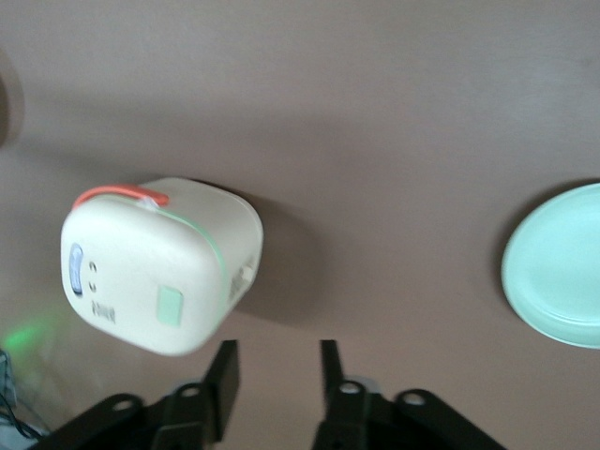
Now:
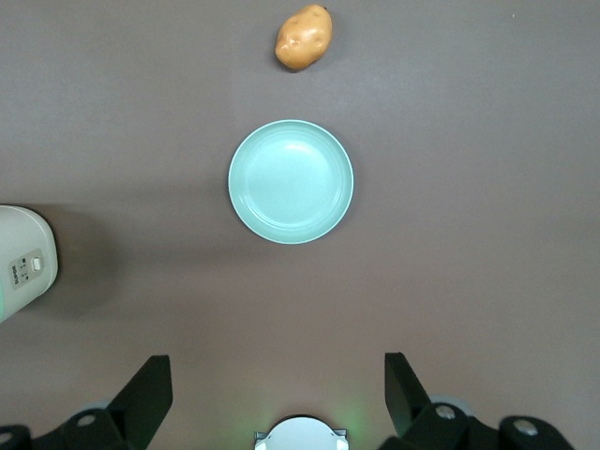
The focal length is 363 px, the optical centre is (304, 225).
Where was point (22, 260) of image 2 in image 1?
[240, 270]
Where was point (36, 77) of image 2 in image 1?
[306, 50]
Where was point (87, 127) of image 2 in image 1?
[345, 124]
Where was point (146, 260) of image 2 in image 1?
[356, 294]
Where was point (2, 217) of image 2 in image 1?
[232, 213]
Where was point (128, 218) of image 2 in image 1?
[354, 242]
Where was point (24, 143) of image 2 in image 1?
[266, 126]
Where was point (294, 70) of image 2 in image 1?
out of view
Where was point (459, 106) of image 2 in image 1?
out of view
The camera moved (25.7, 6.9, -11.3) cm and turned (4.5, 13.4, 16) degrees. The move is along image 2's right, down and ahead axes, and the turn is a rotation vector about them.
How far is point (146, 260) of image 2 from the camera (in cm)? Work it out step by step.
Match in image 1: (356, 294)
Lens distortion: small
Without the rotation = (356, 294) rotated by (-4.5, -13.4, -16) degrees = (293, 317)
Disparity in x = 293 − 146 = 147 px
Pixels from centre = 293 − 304 = -11 px
Depth = (focal length × move right − pixels from centre × move ahead) / disparity = (363 × 25.7 − (-11) × (-11.3)) / 147 = (9329.1 − 124.3) / 147 = 9204.8 / 147 = 62.6 cm
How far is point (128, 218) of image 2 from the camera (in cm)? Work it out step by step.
Match in image 1: (354, 242)
Lens distortion: small
Without the rotation = (354, 242) rotated by (-4.5, -13.4, -16) degrees = (277, 268)
Disparity in x = 277 − 128 = 149 px
Pixels from centre = 277 − 304 = -27 px
Depth = (focal length × move right − pixels from centre × move ahead) / disparity = (363 × 25.7 − (-27) × (-11.3)) / 149 = (9329.1 − 305.1) / 149 = 9024 / 149 = 60.6 cm
